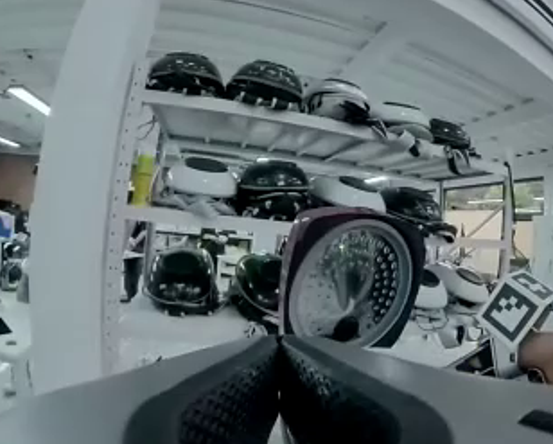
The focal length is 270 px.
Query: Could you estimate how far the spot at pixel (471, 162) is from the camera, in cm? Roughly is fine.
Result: about 118 cm
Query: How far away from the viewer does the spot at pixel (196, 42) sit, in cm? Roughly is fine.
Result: about 198 cm
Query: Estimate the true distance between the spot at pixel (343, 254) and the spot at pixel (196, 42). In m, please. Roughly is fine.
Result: about 2.35 m
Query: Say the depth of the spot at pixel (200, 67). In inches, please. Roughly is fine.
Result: about 36 in
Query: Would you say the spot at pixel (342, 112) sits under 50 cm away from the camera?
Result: no
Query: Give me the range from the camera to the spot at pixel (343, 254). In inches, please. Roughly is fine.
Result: about 16 in
